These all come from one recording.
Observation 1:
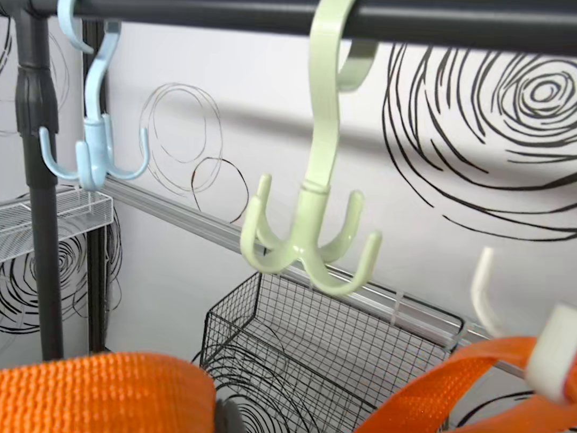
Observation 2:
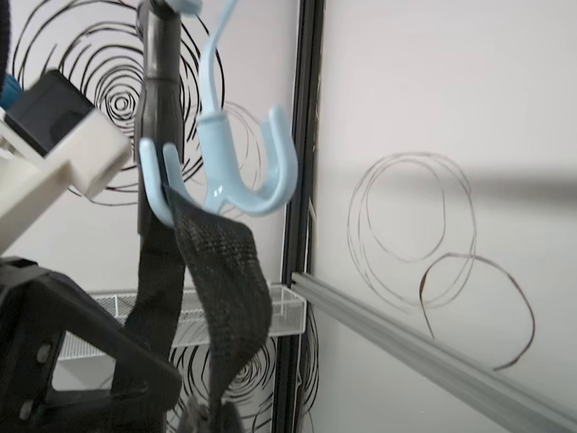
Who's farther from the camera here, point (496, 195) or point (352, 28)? point (352, 28)
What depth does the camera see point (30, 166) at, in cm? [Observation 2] 13.0
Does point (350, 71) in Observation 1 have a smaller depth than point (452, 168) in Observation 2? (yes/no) Yes.
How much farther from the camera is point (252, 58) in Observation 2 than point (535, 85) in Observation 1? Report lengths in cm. 18.3
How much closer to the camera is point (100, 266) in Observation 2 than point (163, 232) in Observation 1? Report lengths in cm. 18.7
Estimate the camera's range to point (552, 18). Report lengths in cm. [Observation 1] 14.0
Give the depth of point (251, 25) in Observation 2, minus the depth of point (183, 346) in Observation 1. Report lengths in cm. -15.6
